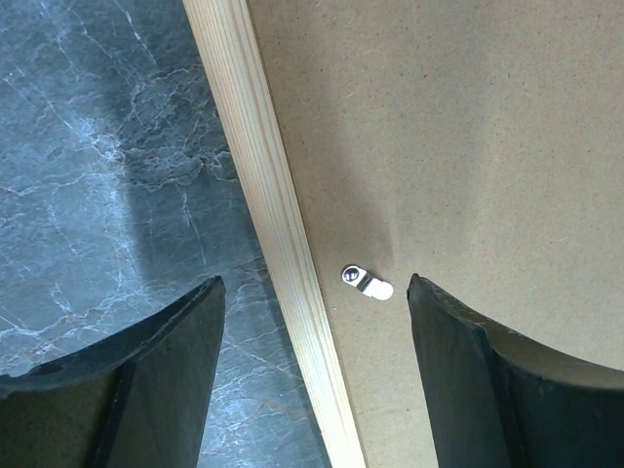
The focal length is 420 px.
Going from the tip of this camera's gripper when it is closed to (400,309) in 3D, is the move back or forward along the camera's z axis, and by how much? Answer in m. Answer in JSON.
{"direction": "forward", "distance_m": 0.029}

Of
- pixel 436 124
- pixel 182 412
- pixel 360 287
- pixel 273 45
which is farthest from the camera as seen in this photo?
pixel 360 287

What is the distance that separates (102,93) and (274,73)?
51 mm

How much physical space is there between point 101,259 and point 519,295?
0.566ft

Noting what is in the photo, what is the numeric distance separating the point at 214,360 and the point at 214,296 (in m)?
0.020

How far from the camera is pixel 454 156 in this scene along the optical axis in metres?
0.154

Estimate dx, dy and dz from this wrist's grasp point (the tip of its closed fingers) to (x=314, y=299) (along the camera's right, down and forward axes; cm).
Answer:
(-0.1, 0.7, 1.6)

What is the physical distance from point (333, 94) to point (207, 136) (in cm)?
4.3

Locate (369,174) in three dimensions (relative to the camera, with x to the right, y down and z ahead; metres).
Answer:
(0.020, -0.021, 0.150)

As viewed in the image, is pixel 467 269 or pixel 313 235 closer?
pixel 313 235

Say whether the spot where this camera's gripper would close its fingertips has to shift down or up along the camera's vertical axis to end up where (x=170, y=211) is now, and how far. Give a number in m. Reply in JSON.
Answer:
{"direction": "up", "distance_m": 0.027}

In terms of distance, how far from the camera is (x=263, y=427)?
0.201 metres

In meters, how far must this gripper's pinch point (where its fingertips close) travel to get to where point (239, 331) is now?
0.045

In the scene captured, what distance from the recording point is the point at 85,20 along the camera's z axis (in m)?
0.117

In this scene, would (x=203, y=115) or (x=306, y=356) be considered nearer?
(x=203, y=115)

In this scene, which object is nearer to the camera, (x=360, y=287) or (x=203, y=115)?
(x=203, y=115)

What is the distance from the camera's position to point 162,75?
0.127 meters

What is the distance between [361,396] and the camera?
196 mm

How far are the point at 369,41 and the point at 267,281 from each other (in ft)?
0.305

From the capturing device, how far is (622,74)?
0.154m

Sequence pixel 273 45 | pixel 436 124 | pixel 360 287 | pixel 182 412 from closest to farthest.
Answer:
pixel 182 412
pixel 273 45
pixel 436 124
pixel 360 287

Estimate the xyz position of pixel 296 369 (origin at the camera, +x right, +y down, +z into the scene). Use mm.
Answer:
(-7, 61, 190)

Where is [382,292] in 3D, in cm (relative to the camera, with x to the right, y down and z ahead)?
(2.9, 2.4, 17.2)

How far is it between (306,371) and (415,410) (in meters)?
0.067

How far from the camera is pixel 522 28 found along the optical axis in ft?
0.456

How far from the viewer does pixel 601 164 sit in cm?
16.8

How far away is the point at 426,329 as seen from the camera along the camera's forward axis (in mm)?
124
